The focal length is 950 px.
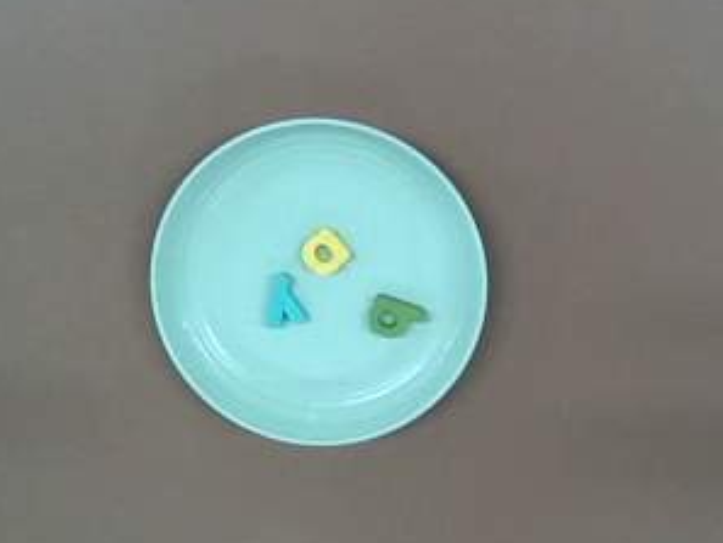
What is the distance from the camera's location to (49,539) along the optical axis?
633 mm

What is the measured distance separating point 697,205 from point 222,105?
0.291m

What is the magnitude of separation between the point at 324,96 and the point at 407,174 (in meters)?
0.067

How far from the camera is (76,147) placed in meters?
0.576

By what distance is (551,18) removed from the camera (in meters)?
0.538

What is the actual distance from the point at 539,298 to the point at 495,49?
0.152m

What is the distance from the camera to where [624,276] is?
0.568m

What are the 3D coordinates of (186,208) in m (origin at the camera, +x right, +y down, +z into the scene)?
(-0.102, -0.038, 0.561)

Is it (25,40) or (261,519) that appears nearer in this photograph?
(25,40)

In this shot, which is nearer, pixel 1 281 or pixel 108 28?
pixel 108 28

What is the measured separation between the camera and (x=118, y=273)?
59.1 cm

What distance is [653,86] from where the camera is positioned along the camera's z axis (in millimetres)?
543

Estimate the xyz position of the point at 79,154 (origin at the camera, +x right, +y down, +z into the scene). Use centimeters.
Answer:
(-16.9, -7.1, 57.7)

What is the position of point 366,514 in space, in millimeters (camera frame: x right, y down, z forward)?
(4, 157, 614)

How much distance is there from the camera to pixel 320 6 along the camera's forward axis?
1.794ft

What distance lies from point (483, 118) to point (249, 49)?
0.470ft

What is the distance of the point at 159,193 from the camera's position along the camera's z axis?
57.8 cm

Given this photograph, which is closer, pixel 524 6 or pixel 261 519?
pixel 524 6

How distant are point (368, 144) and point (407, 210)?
0.153 feet

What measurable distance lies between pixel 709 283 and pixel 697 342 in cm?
3.8

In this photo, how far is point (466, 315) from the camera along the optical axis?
563 mm
